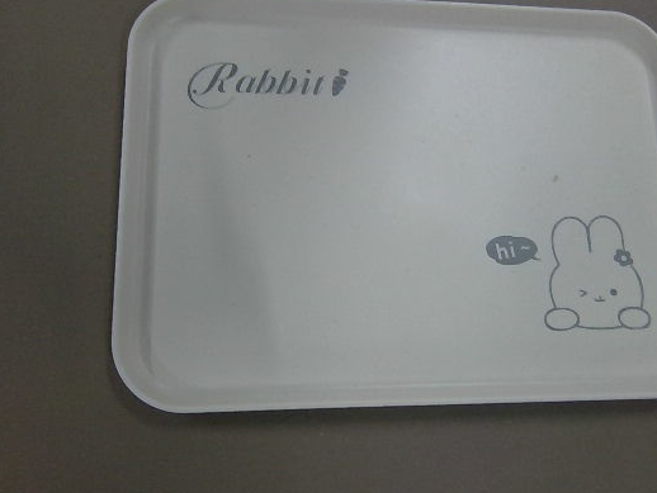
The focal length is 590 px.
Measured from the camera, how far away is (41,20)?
32.6 cm

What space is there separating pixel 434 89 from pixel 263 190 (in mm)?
114

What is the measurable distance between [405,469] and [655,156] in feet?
0.745

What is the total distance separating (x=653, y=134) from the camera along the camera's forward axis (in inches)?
13.33

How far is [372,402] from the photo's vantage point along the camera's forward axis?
0.922ft

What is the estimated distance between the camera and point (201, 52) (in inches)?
12.94

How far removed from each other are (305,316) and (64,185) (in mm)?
140

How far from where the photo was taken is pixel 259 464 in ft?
0.926

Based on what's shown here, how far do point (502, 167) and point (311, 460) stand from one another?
0.186 meters

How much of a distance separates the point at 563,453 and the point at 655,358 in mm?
73

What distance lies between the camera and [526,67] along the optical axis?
34.2 cm

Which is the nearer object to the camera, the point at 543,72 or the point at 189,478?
the point at 189,478

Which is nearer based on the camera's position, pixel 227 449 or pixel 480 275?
pixel 227 449

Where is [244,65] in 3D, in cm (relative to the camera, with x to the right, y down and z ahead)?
(-4.6, -10.0, 32.9)

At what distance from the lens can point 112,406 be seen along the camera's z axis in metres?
0.284

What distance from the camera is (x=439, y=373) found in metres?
0.297

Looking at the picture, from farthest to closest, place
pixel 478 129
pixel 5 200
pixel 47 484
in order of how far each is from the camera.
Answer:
pixel 478 129 > pixel 5 200 > pixel 47 484

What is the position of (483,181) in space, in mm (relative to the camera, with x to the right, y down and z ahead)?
(86, -36, 324)

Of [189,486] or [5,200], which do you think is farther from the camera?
[5,200]

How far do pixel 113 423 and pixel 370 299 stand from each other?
0.452 ft

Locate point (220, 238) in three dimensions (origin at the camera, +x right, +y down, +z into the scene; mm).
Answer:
(-56, -4, 306)

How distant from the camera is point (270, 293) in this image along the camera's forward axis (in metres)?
0.301

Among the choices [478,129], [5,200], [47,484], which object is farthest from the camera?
[478,129]
